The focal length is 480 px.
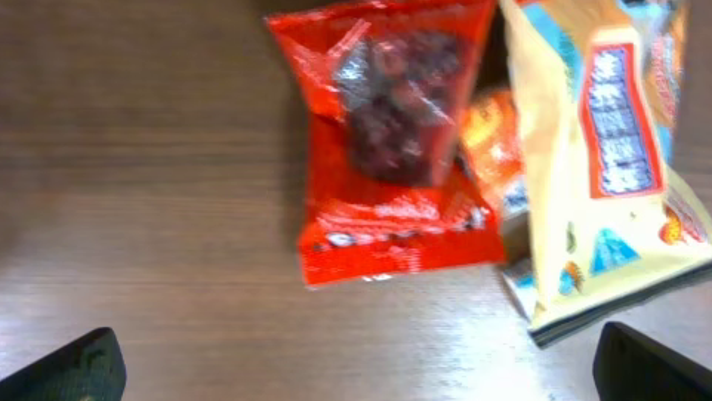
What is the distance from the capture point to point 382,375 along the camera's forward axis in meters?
0.337

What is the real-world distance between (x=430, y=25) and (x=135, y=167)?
175 millimetres

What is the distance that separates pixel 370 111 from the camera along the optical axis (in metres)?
0.242

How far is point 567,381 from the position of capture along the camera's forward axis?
0.367 m

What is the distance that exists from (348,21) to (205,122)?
3.87 inches

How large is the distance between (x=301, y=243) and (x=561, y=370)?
0.754ft

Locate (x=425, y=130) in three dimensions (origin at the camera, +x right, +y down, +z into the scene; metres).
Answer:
(0.034, -0.034, 0.236)

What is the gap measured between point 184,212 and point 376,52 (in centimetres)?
14.3

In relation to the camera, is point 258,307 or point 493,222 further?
point 258,307

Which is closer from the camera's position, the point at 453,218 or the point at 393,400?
the point at 453,218

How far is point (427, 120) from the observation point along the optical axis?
23.5 cm

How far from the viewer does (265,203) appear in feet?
0.932

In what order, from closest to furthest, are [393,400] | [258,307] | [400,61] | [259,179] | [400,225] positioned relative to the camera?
1. [400,61]
2. [400,225]
3. [259,179]
4. [258,307]
5. [393,400]

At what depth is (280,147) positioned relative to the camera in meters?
0.275

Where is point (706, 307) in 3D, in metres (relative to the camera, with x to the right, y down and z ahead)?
(0.271, 0.082, 0.367)

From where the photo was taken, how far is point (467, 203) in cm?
25.8

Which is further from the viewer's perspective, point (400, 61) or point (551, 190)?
point (551, 190)

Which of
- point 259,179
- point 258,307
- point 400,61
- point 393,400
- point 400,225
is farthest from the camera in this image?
point 393,400

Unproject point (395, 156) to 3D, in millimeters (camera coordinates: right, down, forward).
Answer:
(20, -23, 243)

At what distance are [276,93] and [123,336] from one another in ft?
0.573

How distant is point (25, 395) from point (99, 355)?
0.061ft

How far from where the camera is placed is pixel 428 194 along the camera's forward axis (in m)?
0.240

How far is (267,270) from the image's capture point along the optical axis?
0.977 feet
